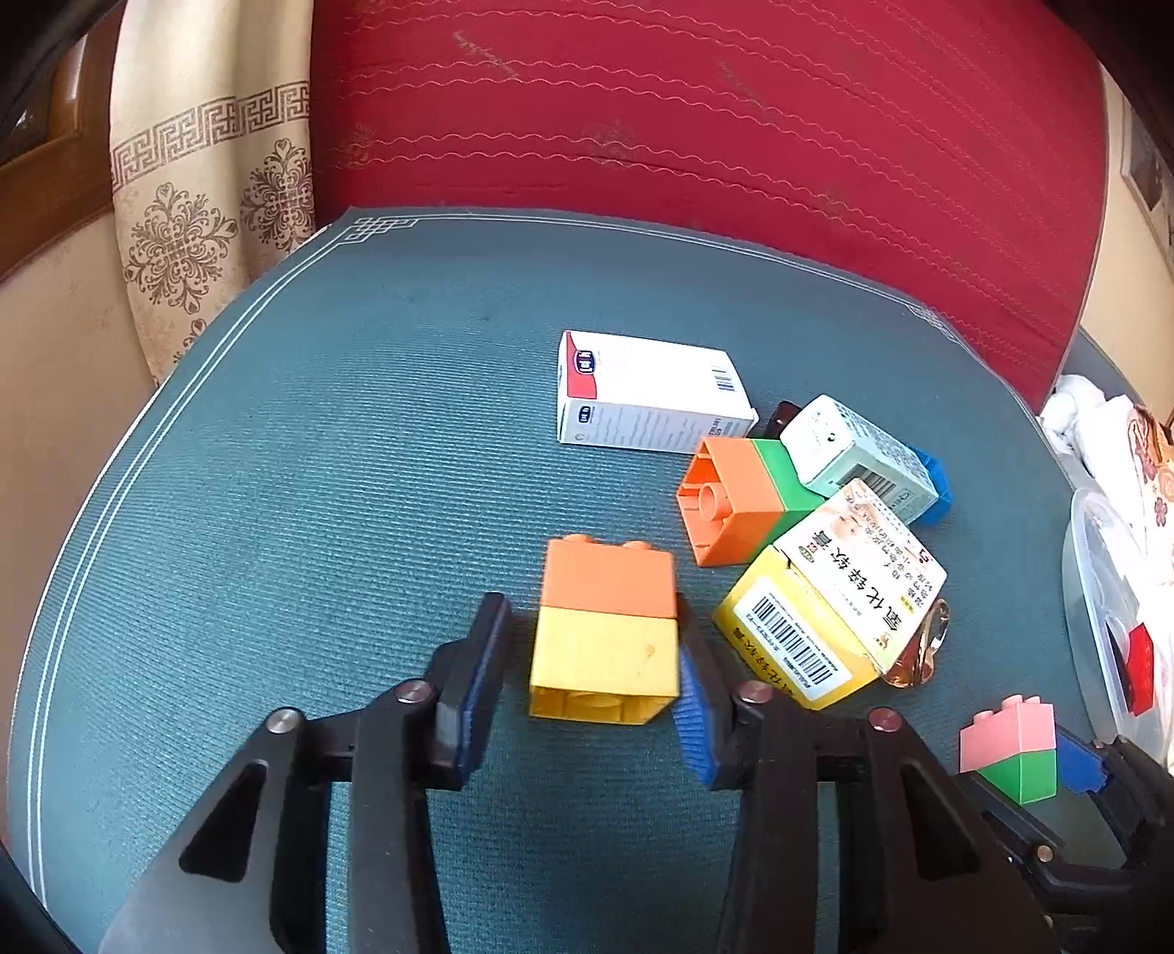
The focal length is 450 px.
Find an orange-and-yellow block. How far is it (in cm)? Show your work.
Location: (605, 643)
Edge pixels: (538, 623), (677, 638)
Apparent span = √((677 - 538)² + (638 - 623)²) = 140 px
Actual span ≈ 3.1 cm
Depth = focal length · actual span / apparent span = 450 · 3.1 / 140 = 10.0 cm
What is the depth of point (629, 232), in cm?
38.0
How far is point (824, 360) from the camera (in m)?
0.26
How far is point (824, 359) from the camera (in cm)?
26.1
